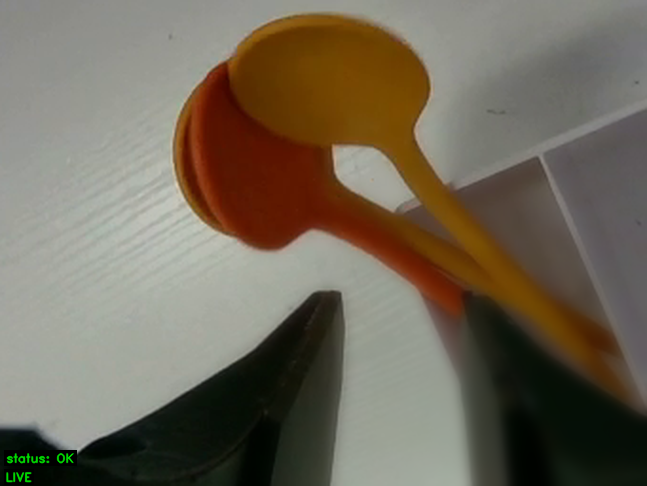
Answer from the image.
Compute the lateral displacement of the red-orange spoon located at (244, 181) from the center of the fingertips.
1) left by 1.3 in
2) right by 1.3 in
1

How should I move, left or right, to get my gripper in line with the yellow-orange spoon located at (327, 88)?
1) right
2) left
2

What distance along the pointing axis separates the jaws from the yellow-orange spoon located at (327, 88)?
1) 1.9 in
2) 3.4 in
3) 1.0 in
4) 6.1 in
1

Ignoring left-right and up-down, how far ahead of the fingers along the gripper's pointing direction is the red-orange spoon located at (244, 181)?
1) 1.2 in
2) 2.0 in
1

